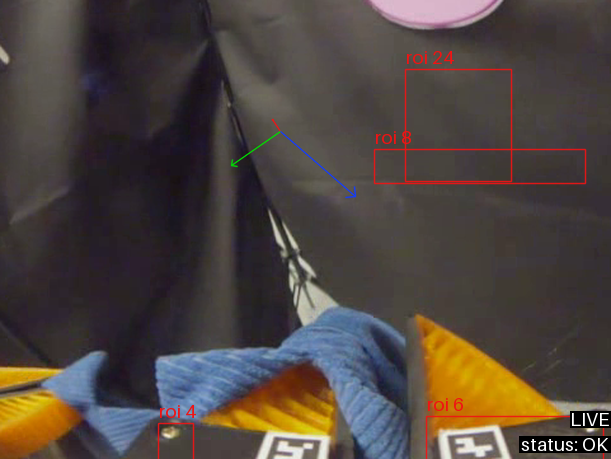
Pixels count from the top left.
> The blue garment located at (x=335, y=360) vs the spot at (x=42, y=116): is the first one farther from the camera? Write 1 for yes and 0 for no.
0
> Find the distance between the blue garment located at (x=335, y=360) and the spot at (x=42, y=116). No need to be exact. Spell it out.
sixty-six centimetres
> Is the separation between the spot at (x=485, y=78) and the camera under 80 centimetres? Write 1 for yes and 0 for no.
1
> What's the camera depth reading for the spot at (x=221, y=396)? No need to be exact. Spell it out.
eleven centimetres
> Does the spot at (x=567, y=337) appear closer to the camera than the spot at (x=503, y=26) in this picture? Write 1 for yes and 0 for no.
0
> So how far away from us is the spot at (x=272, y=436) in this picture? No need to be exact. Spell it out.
eight centimetres
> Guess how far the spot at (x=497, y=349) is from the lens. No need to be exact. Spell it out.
seventy-eight centimetres
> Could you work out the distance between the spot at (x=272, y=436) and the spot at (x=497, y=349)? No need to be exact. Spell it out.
eighty-five centimetres
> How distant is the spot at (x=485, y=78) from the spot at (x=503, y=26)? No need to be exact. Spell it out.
nine centimetres
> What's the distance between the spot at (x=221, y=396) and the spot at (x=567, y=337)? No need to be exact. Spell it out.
seventy-five centimetres
